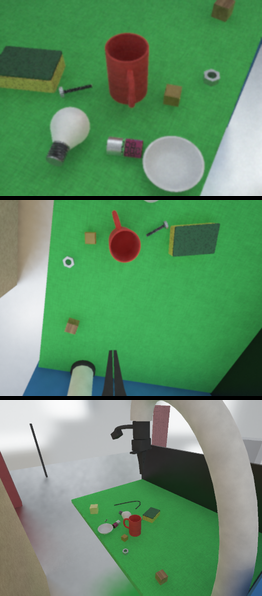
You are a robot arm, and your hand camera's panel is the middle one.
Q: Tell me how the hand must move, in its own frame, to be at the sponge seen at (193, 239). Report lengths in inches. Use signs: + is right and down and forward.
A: [7.8, -3.0, 12.6]
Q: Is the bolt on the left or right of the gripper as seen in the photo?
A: right
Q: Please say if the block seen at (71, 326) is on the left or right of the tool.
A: left
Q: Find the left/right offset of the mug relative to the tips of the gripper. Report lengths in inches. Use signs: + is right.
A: 1.3
